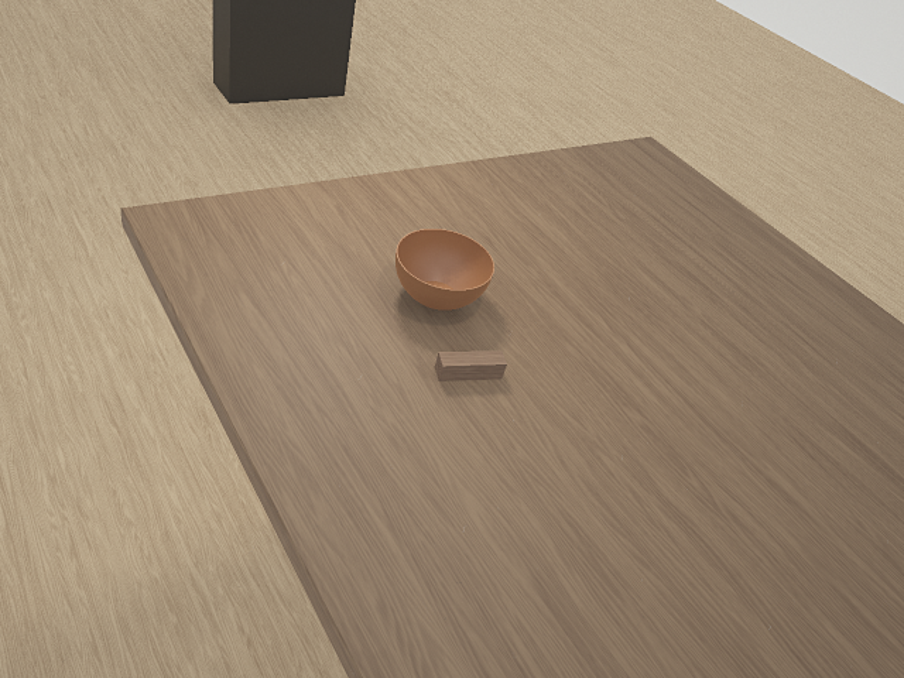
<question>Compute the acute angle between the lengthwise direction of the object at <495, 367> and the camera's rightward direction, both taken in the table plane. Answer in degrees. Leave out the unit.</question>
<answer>14</answer>
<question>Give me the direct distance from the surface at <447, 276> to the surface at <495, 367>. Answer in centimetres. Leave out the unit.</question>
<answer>17.2</answer>
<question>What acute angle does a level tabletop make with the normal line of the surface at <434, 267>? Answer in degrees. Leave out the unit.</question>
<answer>46</answer>
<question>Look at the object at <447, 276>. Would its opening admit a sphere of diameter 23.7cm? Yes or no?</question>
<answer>No</answer>
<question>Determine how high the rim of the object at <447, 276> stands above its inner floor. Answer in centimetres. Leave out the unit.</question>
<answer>5.7</answer>
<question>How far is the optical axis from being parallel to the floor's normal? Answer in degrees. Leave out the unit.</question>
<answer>49</answer>
